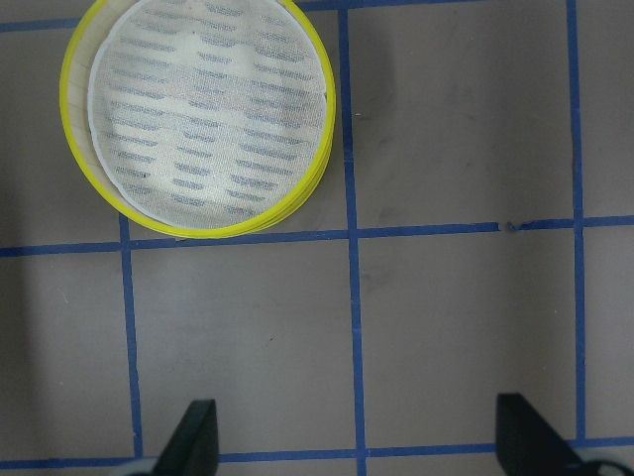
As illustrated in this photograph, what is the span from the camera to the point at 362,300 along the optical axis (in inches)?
19.34

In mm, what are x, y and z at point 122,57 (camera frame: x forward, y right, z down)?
(392, -172, -153)

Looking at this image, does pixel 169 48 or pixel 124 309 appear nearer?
pixel 169 48

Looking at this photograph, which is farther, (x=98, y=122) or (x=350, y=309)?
(x=350, y=309)

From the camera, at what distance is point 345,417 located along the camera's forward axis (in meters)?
0.498

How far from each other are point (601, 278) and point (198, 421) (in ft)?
1.595

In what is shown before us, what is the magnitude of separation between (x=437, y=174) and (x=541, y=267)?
14.9 centimetres

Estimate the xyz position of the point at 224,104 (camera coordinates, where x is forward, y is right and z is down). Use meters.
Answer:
(0.397, -0.086, -0.113)

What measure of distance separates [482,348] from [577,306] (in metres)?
0.109

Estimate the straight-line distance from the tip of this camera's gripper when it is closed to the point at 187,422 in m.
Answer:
0.059

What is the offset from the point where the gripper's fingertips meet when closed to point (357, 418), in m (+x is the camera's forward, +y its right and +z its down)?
(0.339, 0.026, 0.140)

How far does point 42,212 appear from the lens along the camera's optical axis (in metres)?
0.493

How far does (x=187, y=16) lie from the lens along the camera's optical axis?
1.279ft

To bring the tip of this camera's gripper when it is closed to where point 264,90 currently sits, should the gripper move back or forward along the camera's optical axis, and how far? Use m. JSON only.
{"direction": "forward", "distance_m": 0.235}

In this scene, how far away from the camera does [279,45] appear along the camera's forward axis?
39.0 centimetres

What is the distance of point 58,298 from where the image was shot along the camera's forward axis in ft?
1.633

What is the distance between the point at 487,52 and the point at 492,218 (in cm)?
17.3

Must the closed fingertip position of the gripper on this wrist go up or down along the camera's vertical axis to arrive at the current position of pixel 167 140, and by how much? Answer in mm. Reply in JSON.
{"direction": "up", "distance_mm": 143}

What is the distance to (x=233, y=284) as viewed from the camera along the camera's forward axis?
49.3 centimetres

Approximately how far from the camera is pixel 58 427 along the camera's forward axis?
506 mm

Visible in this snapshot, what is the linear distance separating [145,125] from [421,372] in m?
0.370

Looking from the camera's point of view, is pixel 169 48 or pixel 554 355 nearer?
pixel 169 48

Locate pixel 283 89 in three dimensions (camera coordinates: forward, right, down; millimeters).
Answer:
(394, -34, -125)

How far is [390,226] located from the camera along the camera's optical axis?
486mm

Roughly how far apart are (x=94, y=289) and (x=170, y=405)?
151 mm
